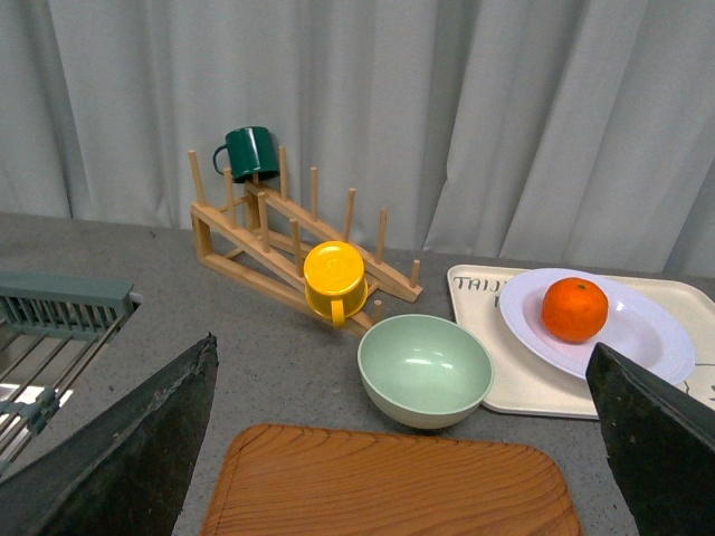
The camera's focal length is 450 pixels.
From where the picture was taken, the spot at pixel (x=302, y=442) is about 411 millimetres away.
Of the spot at pixel (x=305, y=105) and the spot at pixel (x=412, y=498), the lower depth value goes to the spot at pixel (x=412, y=498).
Seen from the camera, the spot at pixel (x=528, y=91) lies further off than the spot at pixel (x=612, y=447) by about 517 millimetres.
In camera coordinates, the spot at pixel (x=585, y=210) has a depth of 688 millimetres.
The camera is separated from the spot at pixel (x=657, y=159) by 632 millimetres.
The distance separating the spot at pixel (x=657, y=159) and the spot at pixel (x=528, y=91) is roughly 214 millimetres.
